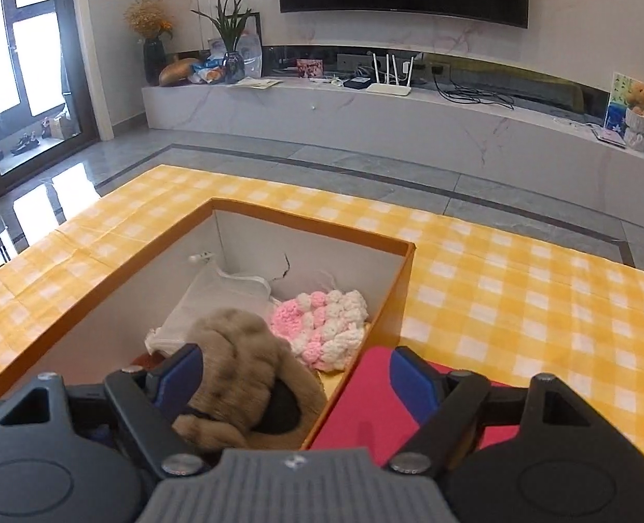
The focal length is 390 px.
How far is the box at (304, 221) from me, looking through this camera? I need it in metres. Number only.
0.339
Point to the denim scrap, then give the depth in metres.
denim scrap not visible
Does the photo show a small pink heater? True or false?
false
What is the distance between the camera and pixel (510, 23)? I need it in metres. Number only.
1.248
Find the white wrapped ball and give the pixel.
not in this picture
